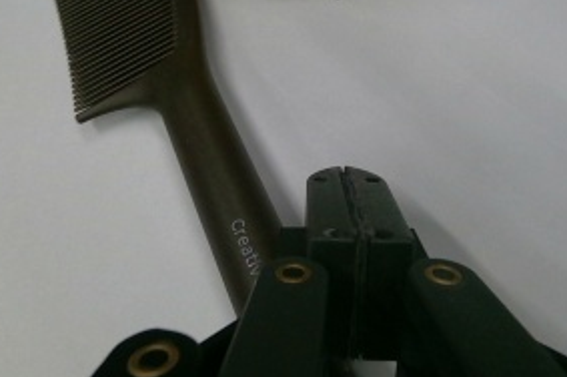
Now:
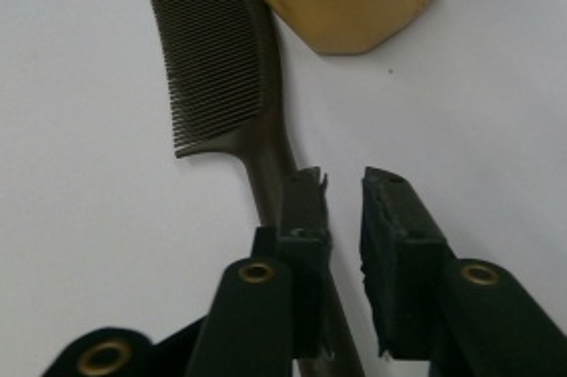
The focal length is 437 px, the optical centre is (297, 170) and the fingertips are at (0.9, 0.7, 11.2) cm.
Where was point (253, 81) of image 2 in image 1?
[166, 22]
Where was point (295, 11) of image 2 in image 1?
out of view
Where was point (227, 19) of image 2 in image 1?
out of view
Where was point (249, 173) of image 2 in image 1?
[167, 125]
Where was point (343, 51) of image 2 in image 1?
out of view
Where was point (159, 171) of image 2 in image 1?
[59, 141]
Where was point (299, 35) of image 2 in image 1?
out of view
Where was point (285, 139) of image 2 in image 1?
[210, 81]
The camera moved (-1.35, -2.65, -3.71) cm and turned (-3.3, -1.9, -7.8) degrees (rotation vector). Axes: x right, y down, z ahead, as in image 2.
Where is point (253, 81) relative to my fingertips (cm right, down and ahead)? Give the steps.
In image 1: (166, 22)
Lens distortion: small
Corrected for the turn = (166, 22) rotated by (3.3, 1.9, 7.8) degrees = (202, -21)
Shift in y = -21 − 81 = -102 px
Pixels from centre = -21 − 170 = -191 px
Depth = (focal length × move down − pixels from centre × move ahead) ÷ shift = (437 × (-2.65) − (-191) × (-3.71)) ÷ (-102) = (-1158.05 − 708.61) ÷ (-102) = -1866.66 ÷ (-102) = 18.3 cm
Right of the camera = (x − centre x) × depth ÷ focal length = (253 − 297) × 18.3 ÷ 437 = -1.8 cm
Down from the camera = (y − centre y) × depth ÷ focal length = (81 − 170) × 18.3 ÷ 437 = -3.7 cm
From the fingertips = (right, down, depth) − fingertips = (-1.8, -3.7, 18.3) − (0.9, 0.7, 11.2) = (-2.7, -4.4, 7.1) cm
Between the fingers? no
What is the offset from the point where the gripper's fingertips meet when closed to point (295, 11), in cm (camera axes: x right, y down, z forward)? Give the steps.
In image 1: out of view, so can't triangulate
Estimated depth ≈ 17.3 cm
Right of the camera = (x − centre x) × depth ÷ focal length = (295 − 297) × 17.3 ÷ 437 = -0.1 cm
Down from the camera = (y − centre y) × depth ÷ focal length = (11 − 170) × 17.3 ÷ 437 = -6.3 cm
From the fingertips = (right, down, depth) − fingertips = (-0.1, -6.3, 17.3) − (0.9, 0.7, 11.2) = (-1.0, -7.0, 6.1) cm
Between the fingers? no
